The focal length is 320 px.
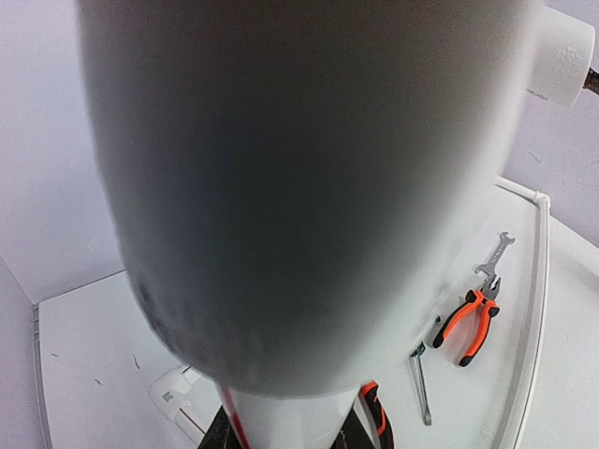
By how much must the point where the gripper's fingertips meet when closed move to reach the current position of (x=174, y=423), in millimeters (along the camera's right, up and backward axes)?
(-134, -184, -209)

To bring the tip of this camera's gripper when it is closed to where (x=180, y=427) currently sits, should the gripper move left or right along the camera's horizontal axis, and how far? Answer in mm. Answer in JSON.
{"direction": "left", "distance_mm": 126}

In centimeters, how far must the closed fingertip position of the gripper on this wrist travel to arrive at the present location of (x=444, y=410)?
33.6

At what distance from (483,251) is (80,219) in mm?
693

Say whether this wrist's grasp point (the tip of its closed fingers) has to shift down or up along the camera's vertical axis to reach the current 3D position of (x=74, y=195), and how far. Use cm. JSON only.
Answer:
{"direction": "up", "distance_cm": 8.9}

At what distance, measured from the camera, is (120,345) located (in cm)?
37.3

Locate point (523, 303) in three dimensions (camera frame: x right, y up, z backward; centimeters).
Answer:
(38.1, -13.8, -41.1)

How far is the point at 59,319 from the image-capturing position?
393 millimetres

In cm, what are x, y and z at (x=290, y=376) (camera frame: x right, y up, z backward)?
(0.0, -2.5, -4.7)

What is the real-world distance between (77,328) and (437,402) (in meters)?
0.505

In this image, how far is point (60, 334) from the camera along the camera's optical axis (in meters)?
0.373

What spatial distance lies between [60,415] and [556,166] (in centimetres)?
103.6

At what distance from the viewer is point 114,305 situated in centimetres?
42.2

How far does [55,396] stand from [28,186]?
30.1 cm

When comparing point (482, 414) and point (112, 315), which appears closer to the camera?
point (482, 414)

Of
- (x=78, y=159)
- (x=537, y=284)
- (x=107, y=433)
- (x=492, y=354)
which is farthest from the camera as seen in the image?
(x=537, y=284)

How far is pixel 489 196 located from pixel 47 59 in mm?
841

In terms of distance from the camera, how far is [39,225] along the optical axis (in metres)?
0.401

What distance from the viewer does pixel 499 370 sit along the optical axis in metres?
0.335

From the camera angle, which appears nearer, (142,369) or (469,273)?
(142,369)

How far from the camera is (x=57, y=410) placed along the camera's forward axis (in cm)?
28.8

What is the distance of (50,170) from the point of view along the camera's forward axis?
37.3 centimetres

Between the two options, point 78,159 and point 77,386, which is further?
point 78,159

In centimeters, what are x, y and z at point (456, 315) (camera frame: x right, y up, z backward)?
(21.8, -12.6, -36.6)

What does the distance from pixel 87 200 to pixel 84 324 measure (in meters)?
0.192

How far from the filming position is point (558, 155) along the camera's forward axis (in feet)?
1.787

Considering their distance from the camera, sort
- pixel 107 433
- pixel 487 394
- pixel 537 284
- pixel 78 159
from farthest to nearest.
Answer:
pixel 537 284
pixel 78 159
pixel 487 394
pixel 107 433
